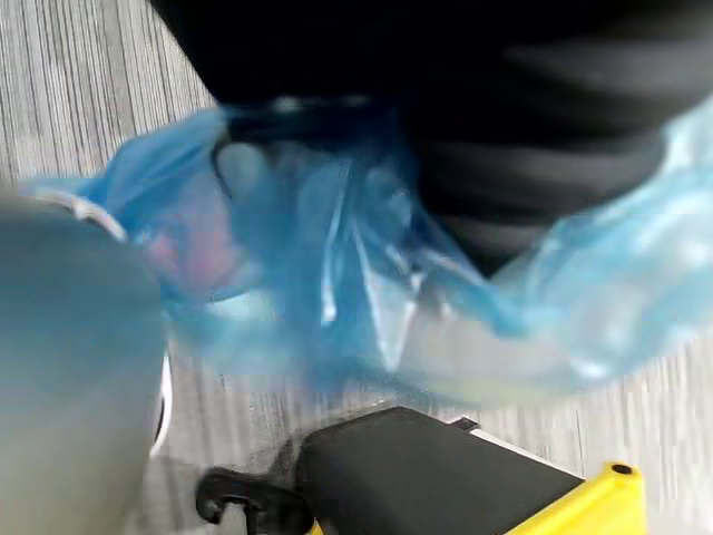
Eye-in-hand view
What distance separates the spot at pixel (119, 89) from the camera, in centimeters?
Its depth is about 47.7 centimeters.
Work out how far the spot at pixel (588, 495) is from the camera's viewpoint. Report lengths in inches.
It's 12.2 inches away.
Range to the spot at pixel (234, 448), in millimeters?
Maybe 543 millimeters.
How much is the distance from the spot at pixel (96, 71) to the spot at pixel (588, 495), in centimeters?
My estimate is 77.7 centimeters.
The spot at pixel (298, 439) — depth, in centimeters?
The depth is 59.2 centimeters.
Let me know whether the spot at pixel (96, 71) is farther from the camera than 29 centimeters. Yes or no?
Yes
